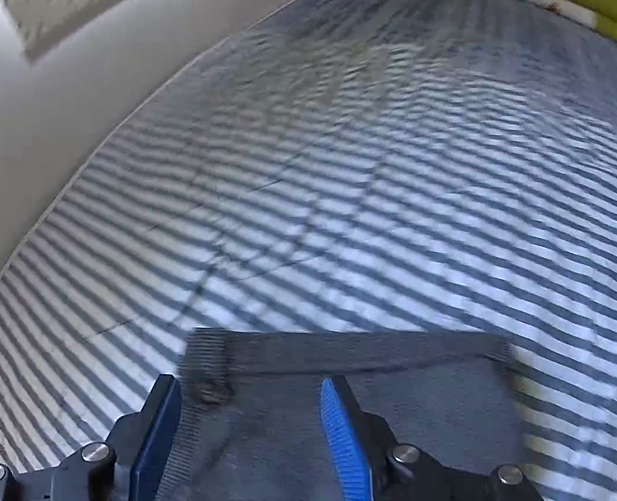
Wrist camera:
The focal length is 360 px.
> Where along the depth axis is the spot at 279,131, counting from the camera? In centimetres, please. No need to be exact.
About 43 centimetres.
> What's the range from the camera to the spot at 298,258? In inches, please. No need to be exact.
The spot at 298,258 sits about 12 inches away.
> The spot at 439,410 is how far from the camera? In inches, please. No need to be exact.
The spot at 439,410 sits about 8 inches away.
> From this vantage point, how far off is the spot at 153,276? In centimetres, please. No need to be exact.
The spot at 153,276 sits about 33 centimetres away.
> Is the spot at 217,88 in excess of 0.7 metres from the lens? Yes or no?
no
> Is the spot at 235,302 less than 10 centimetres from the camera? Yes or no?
no
